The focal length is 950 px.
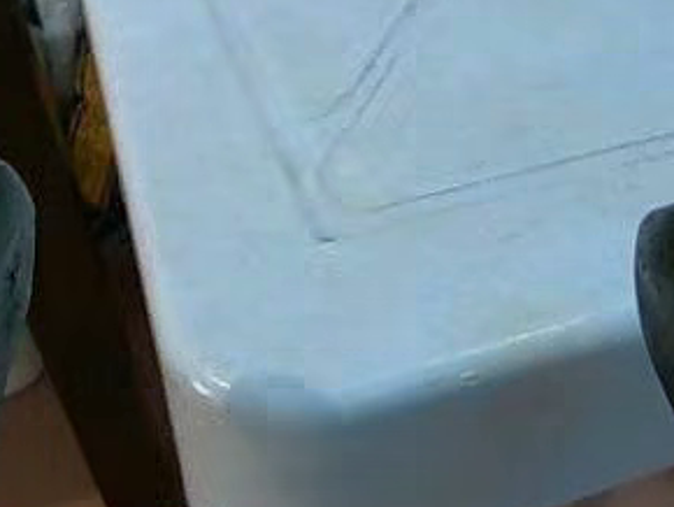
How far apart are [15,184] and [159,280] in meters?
0.057

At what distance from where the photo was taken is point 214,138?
0.175m

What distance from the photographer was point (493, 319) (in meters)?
0.141

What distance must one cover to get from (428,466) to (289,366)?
0.083 feet

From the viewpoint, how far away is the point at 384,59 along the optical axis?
0.191 meters

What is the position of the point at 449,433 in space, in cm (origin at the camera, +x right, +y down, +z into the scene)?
(1.6, 2.5, 13.9)

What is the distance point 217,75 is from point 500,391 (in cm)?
9.0

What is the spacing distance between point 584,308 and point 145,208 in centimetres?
7.4

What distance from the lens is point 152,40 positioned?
201 millimetres

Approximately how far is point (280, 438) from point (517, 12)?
0.112 meters

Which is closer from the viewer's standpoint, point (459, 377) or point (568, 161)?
point (459, 377)

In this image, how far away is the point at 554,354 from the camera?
0.137 m

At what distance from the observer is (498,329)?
0.139 metres

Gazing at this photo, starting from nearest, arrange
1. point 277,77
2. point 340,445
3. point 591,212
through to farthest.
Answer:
point 340,445
point 591,212
point 277,77

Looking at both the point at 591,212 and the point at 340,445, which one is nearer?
the point at 340,445

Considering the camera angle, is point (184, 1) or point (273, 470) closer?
point (273, 470)

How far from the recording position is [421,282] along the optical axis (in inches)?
5.78

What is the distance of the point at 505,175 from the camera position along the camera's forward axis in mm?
163

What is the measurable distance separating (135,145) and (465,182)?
0.203 feet

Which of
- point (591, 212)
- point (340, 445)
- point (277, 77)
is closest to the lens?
point (340, 445)

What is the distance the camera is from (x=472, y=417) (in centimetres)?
13.8

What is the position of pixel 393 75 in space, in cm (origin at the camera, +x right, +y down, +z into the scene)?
(1.1, -3.5, 18.7)

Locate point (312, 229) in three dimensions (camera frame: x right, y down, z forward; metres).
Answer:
(-0.004, -0.004, 0.156)
